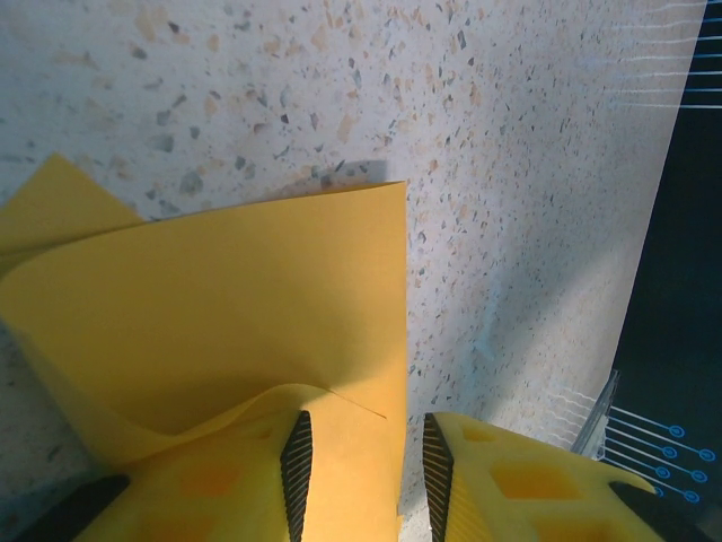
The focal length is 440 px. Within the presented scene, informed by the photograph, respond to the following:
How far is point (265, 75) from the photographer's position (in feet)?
0.234

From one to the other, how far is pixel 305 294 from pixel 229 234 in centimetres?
2.3

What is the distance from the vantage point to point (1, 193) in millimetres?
49

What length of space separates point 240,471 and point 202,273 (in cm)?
3.1

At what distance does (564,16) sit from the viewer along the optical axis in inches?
6.42

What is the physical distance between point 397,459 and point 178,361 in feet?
0.314

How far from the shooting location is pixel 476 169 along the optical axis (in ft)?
0.450

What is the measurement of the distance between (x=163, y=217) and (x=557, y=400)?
348 mm

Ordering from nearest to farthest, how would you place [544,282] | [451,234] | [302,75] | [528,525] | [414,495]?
[528,525], [302,75], [451,234], [414,495], [544,282]

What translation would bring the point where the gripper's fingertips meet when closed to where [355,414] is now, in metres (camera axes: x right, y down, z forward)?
(-0.003, 0.004, 0.023)

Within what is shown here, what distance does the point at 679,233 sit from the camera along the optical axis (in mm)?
558

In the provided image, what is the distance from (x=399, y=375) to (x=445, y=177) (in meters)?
0.059

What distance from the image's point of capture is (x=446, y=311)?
14.5 centimetres

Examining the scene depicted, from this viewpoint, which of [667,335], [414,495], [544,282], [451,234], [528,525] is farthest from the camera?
[667,335]

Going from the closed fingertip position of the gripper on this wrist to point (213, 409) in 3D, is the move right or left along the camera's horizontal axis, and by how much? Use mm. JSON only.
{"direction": "left", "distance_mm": 28}

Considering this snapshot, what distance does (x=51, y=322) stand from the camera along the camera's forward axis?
55mm

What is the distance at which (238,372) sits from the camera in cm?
8.1

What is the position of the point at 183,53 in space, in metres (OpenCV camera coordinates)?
(-0.025, -0.030, 0.061)

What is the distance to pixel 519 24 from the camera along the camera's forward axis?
0.445 ft

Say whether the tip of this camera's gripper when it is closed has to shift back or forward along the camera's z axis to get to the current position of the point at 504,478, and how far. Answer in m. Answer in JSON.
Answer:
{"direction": "back", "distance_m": 0.027}

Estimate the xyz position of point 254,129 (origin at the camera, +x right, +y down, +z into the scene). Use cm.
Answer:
(-1.8, -2.3, 7.2)

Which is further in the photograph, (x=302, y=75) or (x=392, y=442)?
(x=392, y=442)

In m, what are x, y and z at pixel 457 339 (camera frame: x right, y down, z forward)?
(0.035, 0.025, 0.158)

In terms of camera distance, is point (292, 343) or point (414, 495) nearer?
point (292, 343)

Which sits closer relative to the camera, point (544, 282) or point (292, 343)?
point (292, 343)

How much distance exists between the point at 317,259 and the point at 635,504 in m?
0.065

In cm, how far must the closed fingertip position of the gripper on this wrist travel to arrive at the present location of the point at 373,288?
3.3
